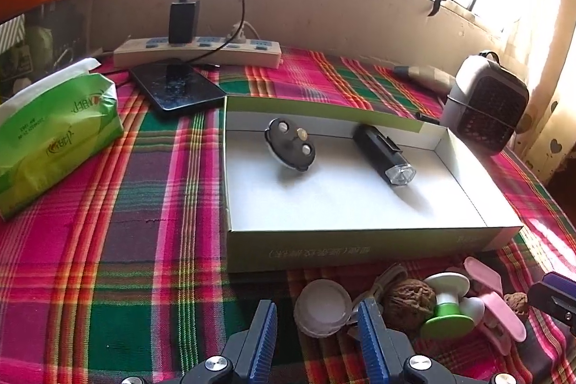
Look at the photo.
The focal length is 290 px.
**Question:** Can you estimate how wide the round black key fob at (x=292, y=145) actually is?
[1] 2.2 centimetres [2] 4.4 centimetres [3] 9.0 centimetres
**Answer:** 2

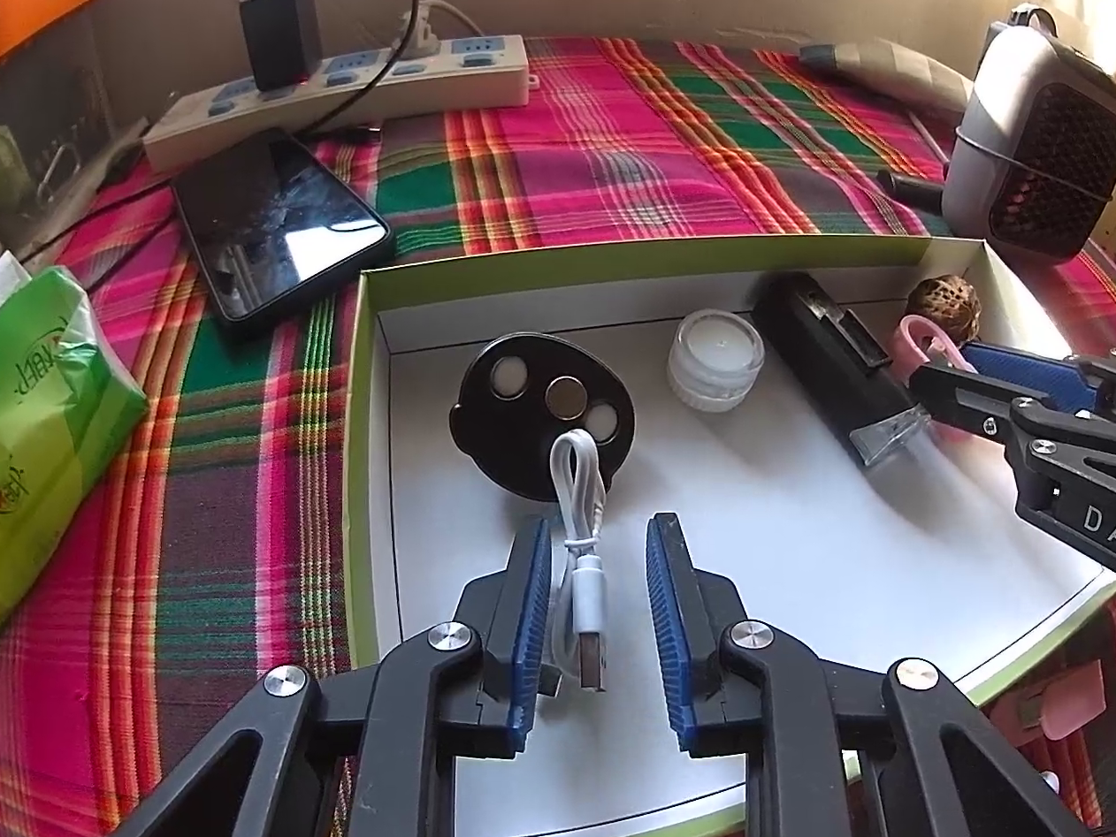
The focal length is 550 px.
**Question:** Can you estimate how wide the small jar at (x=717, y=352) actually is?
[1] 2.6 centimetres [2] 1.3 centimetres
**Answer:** 1

